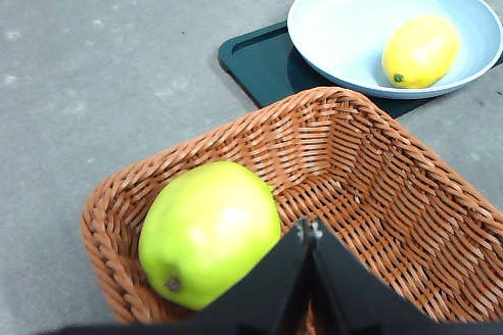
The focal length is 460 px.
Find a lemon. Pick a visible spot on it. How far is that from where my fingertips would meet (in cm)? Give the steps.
Where the fingertips would meet: pixel (313, 252), depth ≈ 12.3 cm
Lemon: pixel (419, 51), depth ≈ 38.7 cm
Ahead = object depth - fingertip depth = 38.7 - 12.3 = 26.4 cm
Right of the fingertips ≈ 9.1 cm
Down from the fingertips ≈ -10.4 cm
Total distance = √(ahead² + right² + down²) = √(26.4² + 9.1² + (-10.4)²) = 29.8 cm
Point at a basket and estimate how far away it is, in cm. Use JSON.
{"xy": [384, 191], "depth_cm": 31.1}
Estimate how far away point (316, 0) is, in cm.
49.1
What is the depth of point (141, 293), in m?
0.23
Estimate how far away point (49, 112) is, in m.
0.40
